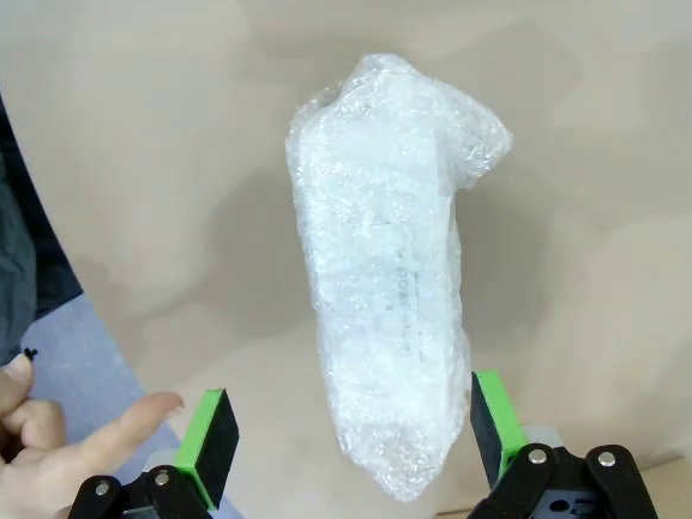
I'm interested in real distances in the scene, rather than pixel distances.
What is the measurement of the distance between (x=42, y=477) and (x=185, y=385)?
0.505 ft

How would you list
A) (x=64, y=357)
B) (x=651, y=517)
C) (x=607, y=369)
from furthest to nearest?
1. (x=64, y=357)
2. (x=607, y=369)
3. (x=651, y=517)

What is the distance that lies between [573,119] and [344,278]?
5.84 inches

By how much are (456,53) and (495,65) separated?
2.1 centimetres

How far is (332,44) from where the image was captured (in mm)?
195

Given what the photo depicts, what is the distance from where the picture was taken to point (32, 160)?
228mm

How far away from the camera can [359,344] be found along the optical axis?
163 mm

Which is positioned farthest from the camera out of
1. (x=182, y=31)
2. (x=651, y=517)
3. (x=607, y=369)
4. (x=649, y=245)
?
(x=607, y=369)

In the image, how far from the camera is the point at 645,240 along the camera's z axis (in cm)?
21.5

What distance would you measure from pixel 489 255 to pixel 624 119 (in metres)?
0.108

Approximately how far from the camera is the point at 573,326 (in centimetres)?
24.0

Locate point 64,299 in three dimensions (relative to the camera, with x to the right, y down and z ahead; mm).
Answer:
(-347, 47, 457)

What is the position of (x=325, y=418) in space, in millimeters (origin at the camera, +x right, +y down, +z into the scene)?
(-14, 107, 280)

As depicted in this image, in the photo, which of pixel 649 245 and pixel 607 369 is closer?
pixel 649 245

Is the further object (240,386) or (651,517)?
(240,386)

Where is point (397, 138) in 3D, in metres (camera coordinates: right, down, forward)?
(0.017, -0.040, 0.138)

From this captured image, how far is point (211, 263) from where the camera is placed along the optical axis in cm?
24.4

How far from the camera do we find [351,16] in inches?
7.42

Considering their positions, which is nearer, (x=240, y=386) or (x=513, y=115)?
(x=513, y=115)

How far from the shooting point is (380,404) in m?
0.173

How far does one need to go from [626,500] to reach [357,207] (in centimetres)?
11.7

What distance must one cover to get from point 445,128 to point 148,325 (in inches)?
8.84

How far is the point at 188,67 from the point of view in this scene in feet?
0.666
